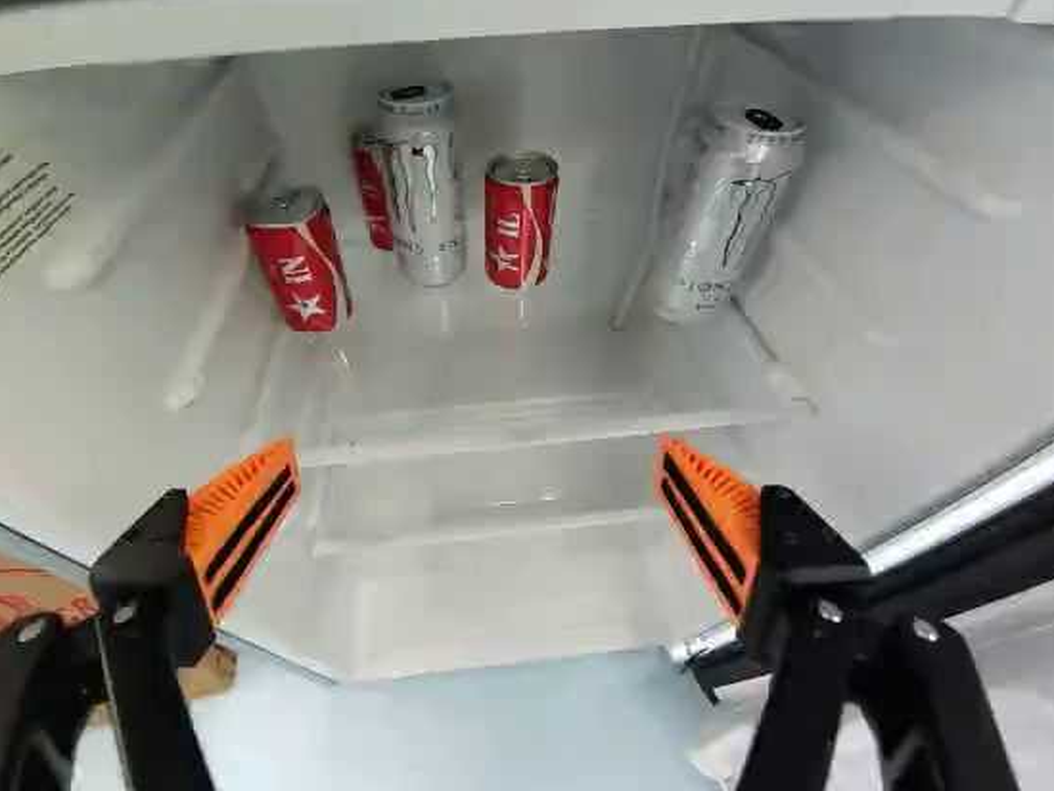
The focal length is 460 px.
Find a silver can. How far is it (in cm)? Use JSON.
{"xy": [424, 188], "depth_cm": 34.0}
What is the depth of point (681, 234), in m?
0.326
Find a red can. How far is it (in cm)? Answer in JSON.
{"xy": [299, 261], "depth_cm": 32.2}
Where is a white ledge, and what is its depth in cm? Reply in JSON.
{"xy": [491, 14], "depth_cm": 13.8}
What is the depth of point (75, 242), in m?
0.183
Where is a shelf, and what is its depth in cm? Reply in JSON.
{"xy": [483, 372], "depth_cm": 55.2}
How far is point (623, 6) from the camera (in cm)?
14.0
